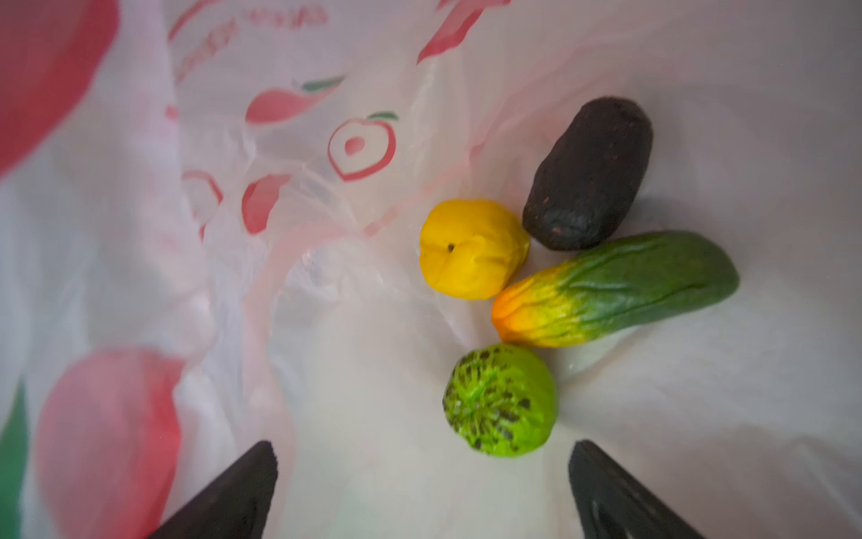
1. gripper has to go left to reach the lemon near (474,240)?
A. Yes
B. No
B
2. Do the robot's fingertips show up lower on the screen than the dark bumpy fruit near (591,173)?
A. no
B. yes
B
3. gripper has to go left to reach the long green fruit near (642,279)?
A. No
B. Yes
A
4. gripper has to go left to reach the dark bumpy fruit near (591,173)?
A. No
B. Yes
A
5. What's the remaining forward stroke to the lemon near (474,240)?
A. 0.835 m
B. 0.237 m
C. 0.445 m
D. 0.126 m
D
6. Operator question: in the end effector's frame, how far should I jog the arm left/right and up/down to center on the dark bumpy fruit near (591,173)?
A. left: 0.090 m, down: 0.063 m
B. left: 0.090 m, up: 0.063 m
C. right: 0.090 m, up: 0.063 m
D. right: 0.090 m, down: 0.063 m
C
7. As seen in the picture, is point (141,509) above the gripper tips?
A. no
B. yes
A
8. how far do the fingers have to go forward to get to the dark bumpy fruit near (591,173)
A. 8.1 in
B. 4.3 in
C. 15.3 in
B
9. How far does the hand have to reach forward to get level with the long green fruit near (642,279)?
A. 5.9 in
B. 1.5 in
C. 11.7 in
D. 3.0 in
D
